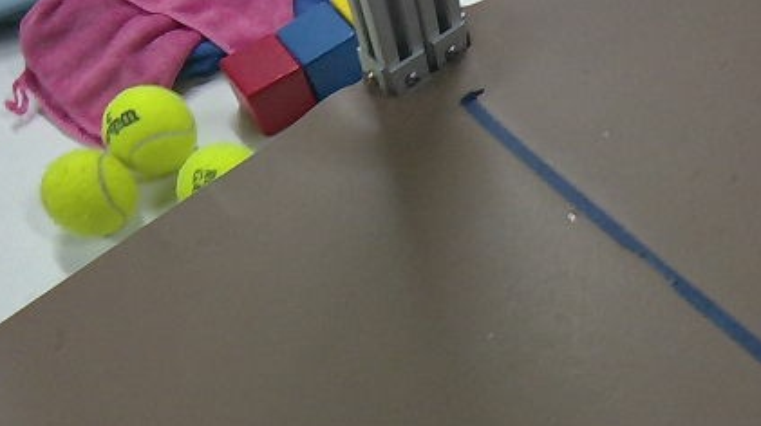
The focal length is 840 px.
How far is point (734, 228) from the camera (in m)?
0.467
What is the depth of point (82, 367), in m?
0.464
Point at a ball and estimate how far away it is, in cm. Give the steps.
Position in the image: (147, 123)
Endpoints: (125, 161), (176, 93)
Apparent size = √((176 - 125)² + (161 - 93)²) = 85 px
True size ≈ 6.4 cm
Depth = focal length · true size / apparent size = 840 · 6.4 / 85 = 63.2 cm
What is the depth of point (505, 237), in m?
0.479
